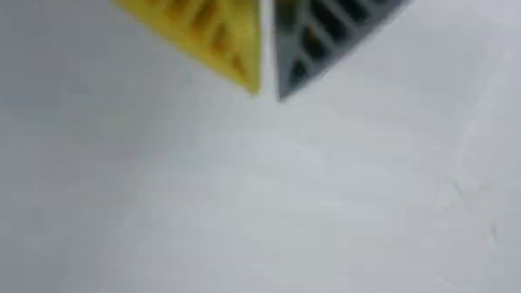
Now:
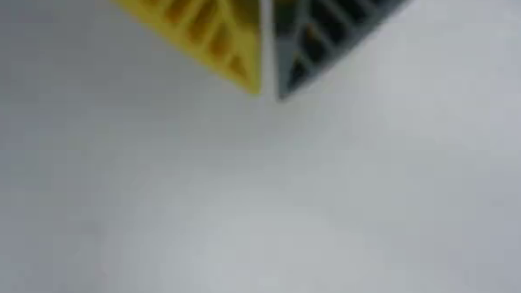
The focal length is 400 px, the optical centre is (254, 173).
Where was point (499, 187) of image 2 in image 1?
[434, 270]
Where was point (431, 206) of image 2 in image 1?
[390, 288]
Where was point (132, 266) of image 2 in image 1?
out of view
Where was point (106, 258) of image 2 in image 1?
out of view
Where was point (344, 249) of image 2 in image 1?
out of view
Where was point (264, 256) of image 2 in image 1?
out of view
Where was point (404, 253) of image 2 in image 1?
out of view
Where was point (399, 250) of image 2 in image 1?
out of view
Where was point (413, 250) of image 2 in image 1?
out of view
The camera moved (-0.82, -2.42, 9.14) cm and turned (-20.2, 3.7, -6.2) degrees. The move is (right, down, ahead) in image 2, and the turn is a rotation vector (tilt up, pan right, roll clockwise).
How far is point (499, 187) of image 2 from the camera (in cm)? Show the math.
Match in image 1: (434, 270)
Lens distortion: small
Without the rotation = (434, 270) rotated by (20.2, -3.7, 6.2) degrees = (396, 143)
Parallax in x = 396 − 499 = -103 px
Pixels from centre = 396 − 254 = 142 px
Depth = (focal length × move right − pixels from centre × move ahead) ÷ parallax = (400 × (-0.82) − 142 × 9.14) ÷ (-103) = (-328 − 1297.88) ÷ (-103) = -1625.88 ÷ (-103) = 15.8 cm
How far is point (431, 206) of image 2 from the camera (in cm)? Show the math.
Match in image 1: (390, 288)
Lens distortion: small
Without the rotation = (390, 288) rotated by (20.2, -3.7, 6.2) degrees = (352, 155)
Parallax in x = 352 − 431 = -79 px
Pixels from centre = 352 − 254 = 98 px
Depth = (focal length × move right − pixels from centre × move ahead) ÷ parallax = (400 × (-0.82) − 98 × 9.14) ÷ (-79) = (-328 − 895.72) ÷ (-79) = -1223.72 ÷ (-79) = 15.5 cm
